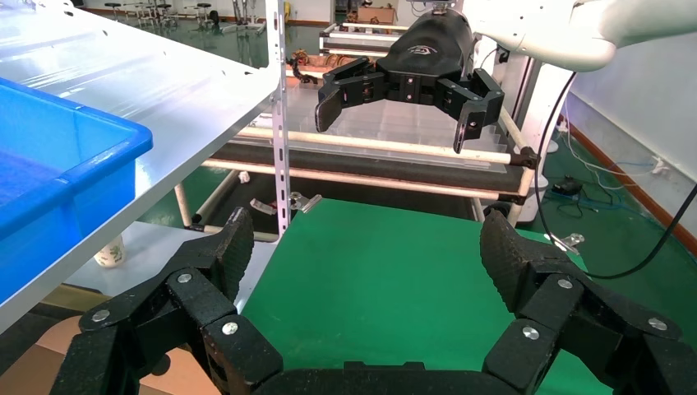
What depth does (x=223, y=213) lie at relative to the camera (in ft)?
4.744

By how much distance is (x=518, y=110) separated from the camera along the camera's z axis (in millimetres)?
1856

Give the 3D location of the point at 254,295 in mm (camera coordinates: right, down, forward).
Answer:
(-154, 152, 579)

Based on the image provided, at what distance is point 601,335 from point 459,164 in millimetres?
982

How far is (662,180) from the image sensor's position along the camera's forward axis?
239.7 centimetres

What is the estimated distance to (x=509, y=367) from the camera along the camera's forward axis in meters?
0.077

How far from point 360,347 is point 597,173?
3152 mm

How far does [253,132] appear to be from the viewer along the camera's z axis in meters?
1.068

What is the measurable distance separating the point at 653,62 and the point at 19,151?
3.479 m

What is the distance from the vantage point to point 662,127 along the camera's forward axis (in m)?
2.419

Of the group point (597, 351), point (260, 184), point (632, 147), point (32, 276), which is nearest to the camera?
point (597, 351)

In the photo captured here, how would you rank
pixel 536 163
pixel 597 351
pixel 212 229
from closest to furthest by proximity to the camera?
pixel 597 351 < pixel 536 163 < pixel 212 229

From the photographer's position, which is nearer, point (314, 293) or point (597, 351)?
point (597, 351)

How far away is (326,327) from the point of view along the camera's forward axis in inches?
21.05

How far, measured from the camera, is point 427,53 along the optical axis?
0.312 meters

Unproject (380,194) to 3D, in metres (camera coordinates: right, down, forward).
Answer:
(0.120, -0.028, 1.400)

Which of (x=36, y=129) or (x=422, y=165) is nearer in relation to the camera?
(x=36, y=129)

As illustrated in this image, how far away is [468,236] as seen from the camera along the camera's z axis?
0.746 meters

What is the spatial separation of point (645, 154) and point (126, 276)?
10.527 feet

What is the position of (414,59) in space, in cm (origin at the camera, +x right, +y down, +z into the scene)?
(5.6, -12.3, 30.8)

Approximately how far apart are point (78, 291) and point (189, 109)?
440mm

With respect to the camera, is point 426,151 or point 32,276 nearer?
point 32,276

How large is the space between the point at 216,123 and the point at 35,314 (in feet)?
1.652
